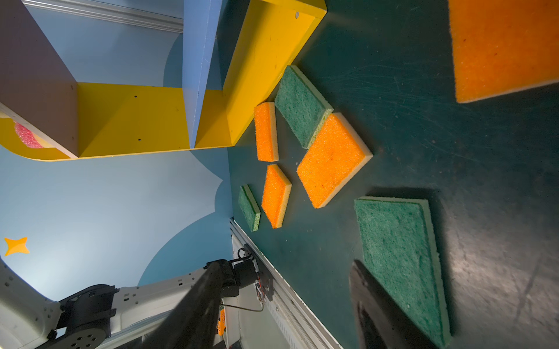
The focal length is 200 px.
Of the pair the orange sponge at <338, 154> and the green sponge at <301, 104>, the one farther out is the green sponge.
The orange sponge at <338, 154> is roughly 0.07 metres across.
